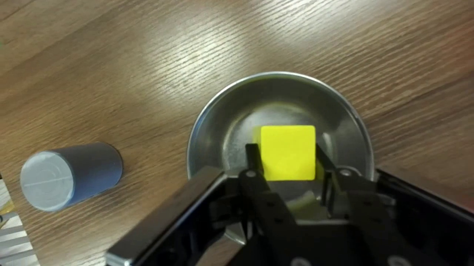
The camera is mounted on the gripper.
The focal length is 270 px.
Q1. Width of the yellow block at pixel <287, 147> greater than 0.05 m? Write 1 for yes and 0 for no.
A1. 0

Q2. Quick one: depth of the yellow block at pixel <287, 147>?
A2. 157 mm, roughly.

